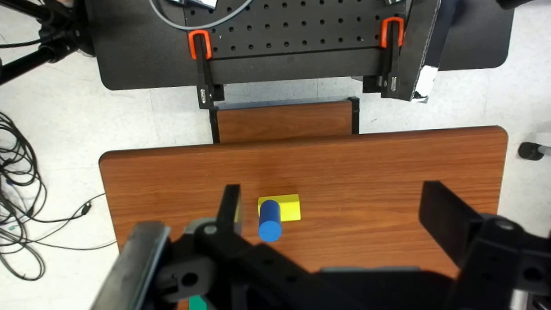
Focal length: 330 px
Is the yellow block at [291, 207] farther from the camera than the blue cylinder at [270, 218], or is it the other way around?
=> Comparing the blue cylinder at [270, 218] and the yellow block at [291, 207], the more distant object is the yellow block.
Is the spot at [269, 282] farther from the camera than the spot at [533, 78], or is it the other way around?
=> Comparing the spot at [533, 78] and the spot at [269, 282], the more distant object is the spot at [533, 78].
Is the spot at [161, 274] farther from the camera than the spot at [470, 146], or is it the other way around?
=> Comparing the spot at [470, 146] and the spot at [161, 274], the more distant object is the spot at [470, 146].
Is the spot at [372, 120] farther from the camera than the spot at [347, 215], or is it the other way around?
=> Comparing the spot at [347, 215] and the spot at [372, 120], the more distant object is the spot at [372, 120].
Give an estimate of the distance between the spot at [347, 215] and the blue cylinder at [270, 218].
=> Between the spot at [347, 215] and the blue cylinder at [270, 218], the distance is 15.8 cm.
